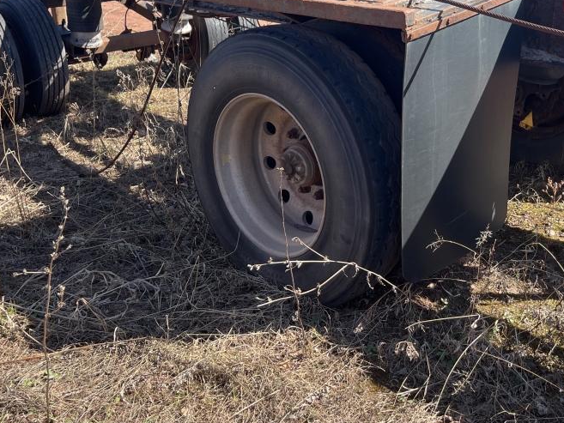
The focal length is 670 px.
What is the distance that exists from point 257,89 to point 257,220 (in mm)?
709

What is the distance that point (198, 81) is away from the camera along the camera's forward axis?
310 centimetres

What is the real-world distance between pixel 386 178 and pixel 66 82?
3652mm

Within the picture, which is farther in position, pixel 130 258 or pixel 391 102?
pixel 130 258

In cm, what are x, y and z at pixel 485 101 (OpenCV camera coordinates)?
(80, -43, 262)

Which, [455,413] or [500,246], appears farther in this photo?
[500,246]

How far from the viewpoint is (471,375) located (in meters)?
2.51

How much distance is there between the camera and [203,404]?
2.39 m

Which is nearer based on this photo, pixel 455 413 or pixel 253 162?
pixel 455 413

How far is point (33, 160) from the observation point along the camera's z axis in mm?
4739

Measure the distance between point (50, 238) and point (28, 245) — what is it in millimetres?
116

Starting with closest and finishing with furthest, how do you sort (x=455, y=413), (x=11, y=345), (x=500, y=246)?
(x=455, y=413) < (x=11, y=345) < (x=500, y=246)

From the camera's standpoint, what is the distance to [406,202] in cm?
244

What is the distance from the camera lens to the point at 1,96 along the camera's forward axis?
5035mm

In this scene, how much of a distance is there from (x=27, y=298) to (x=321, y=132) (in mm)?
1596

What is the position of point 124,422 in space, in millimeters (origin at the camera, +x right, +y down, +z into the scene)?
(-527, 703, 2319)

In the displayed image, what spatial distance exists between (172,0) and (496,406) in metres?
3.07

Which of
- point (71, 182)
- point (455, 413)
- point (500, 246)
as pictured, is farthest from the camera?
point (71, 182)

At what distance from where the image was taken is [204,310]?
2.95 meters

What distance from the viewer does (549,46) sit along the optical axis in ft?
8.52

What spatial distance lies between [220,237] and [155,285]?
15.2 inches

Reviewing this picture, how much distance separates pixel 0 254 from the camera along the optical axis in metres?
3.52

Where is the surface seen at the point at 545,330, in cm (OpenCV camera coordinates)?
(107, 48, 275)
